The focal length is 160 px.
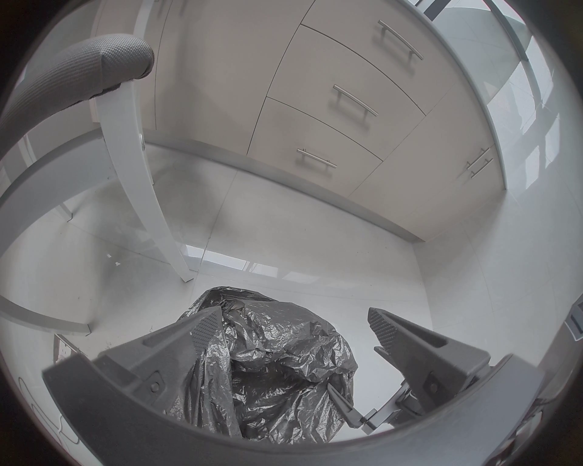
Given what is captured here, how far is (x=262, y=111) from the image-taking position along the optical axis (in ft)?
1.295

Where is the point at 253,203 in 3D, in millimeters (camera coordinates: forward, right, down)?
(579, -142, -116)

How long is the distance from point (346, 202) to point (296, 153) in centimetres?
38.7

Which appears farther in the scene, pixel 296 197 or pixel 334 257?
pixel 296 197

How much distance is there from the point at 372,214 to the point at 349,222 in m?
0.165

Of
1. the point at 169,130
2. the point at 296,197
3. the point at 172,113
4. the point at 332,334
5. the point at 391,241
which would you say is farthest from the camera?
the point at 391,241

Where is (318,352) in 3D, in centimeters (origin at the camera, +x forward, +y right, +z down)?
(17.2, 3.4, 15.3)

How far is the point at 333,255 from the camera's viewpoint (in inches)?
24.29

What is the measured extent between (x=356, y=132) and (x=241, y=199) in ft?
1.518

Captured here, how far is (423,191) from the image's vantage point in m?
0.575

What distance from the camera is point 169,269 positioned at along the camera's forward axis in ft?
1.137

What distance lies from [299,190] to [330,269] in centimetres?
39.1

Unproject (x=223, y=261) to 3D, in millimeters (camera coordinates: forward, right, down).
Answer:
(427, -194, 77)

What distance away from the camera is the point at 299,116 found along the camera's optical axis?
405mm

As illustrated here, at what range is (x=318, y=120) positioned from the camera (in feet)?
1.349

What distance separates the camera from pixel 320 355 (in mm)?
171

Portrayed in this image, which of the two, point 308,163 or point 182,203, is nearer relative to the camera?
point 182,203

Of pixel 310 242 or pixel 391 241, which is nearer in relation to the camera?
pixel 310 242

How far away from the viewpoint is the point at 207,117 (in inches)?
15.76

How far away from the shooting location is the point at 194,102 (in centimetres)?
35.1

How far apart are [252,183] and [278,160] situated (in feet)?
0.513

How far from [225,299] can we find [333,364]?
6.50 inches

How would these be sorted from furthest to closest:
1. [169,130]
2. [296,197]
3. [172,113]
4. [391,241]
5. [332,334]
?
[391,241] → [296,197] → [169,130] → [172,113] → [332,334]
